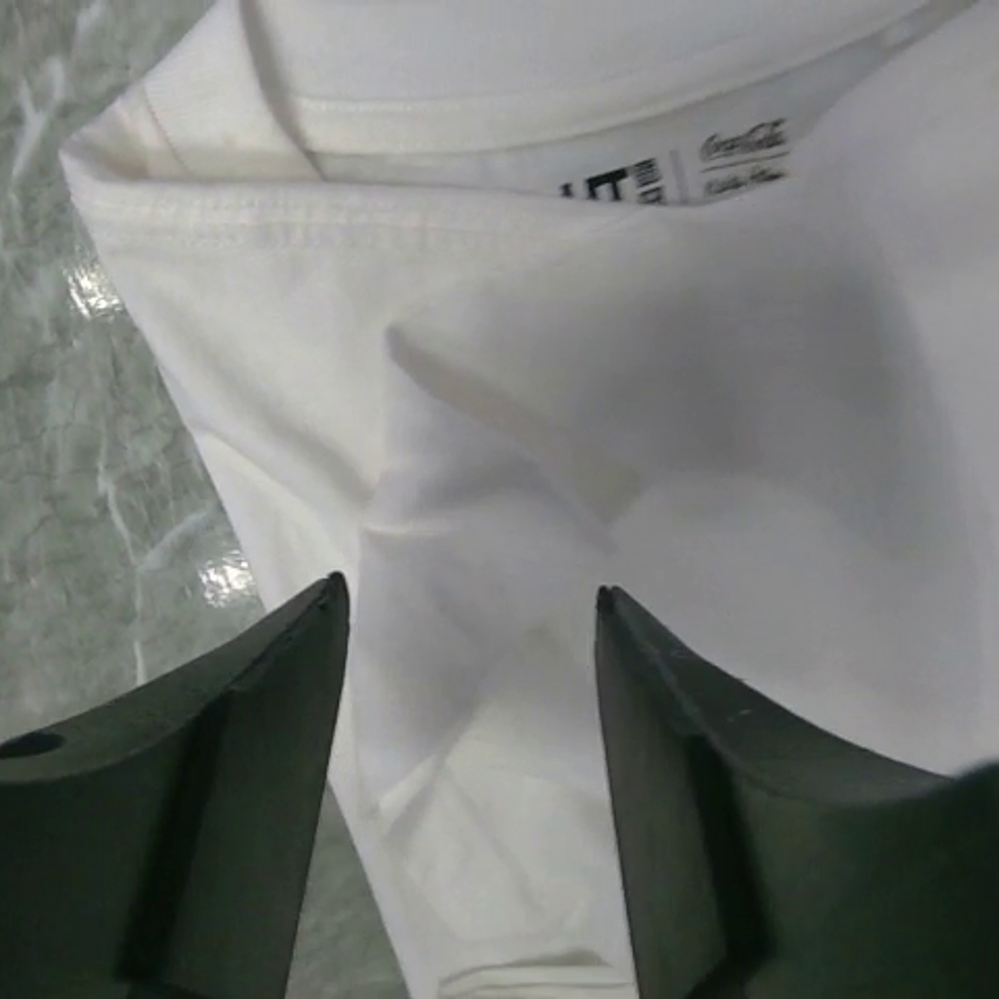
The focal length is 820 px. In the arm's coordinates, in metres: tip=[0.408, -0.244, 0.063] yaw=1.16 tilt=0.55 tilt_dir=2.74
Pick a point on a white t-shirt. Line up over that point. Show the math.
White t-shirt: pixel (818, 379)
Where the gripper would land: (480, 511)
Gap right in the image ≈ 0.077 m
Gap up in the image ≈ 0.034 m
Image right, in the arm's axes = (cos(yaw), sin(yaw)) = (cos(1.16), sin(1.16)) = (0.399, 0.917)
Image up, in the arm's axes = (-sin(yaw), cos(yaw)) = (-0.917, 0.399)
Move = gap right × image right + gap up × image up = 0.077 × (0.399, 0.917) + 0.034 × (-0.917, 0.399) = (0.000, 0.084) m
New position = tip + move = (0.408, -0.244) + (0.000, 0.084) = (0.408, -0.160) m
Length of the move = √(0.000² + 0.084²) = 0.084 m
Lined up before the move (within 0.02 m)? 0.084 ≥ 0.02, so no
